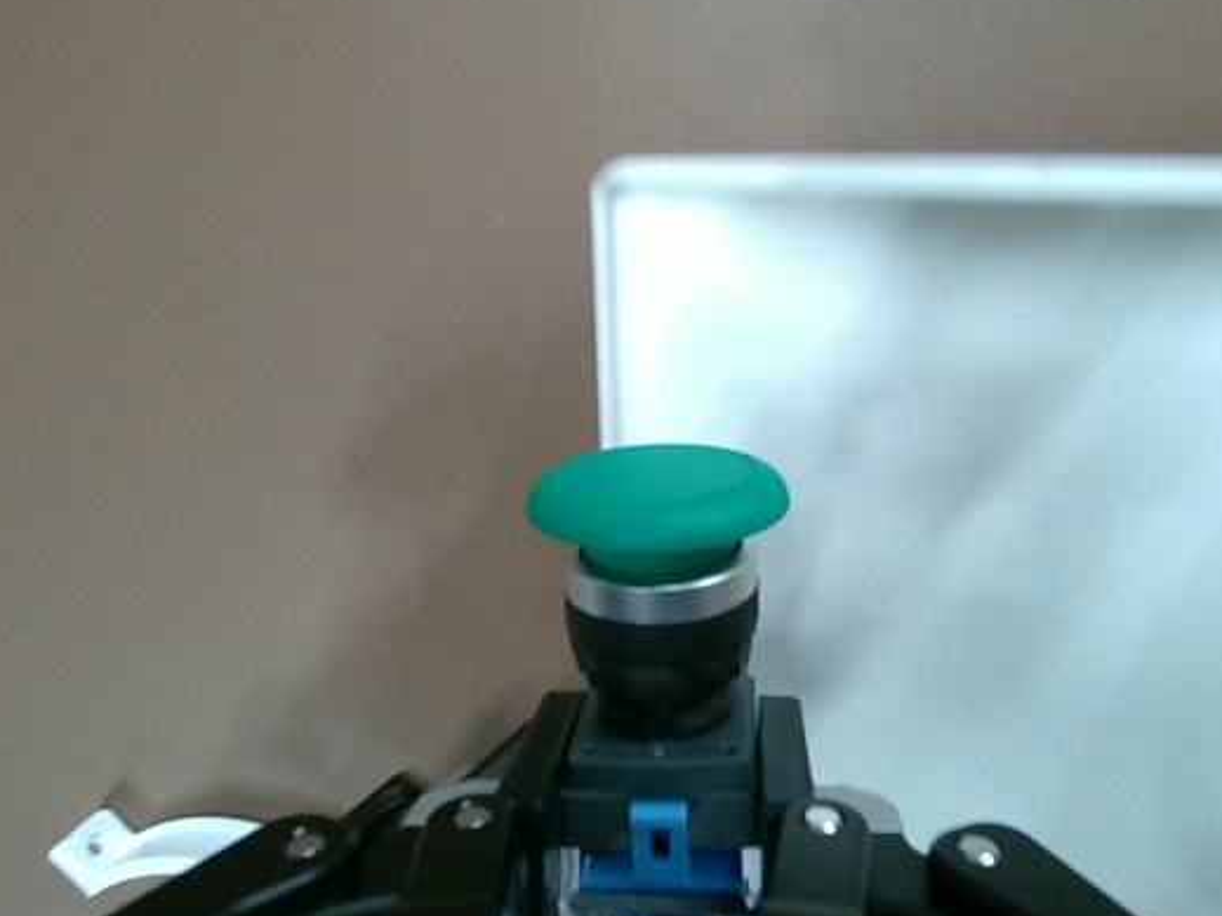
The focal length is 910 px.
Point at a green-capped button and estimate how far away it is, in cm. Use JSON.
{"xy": [653, 512], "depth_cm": 12.4}
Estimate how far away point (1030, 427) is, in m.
0.227
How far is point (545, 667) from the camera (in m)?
0.336
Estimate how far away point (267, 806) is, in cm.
37.3
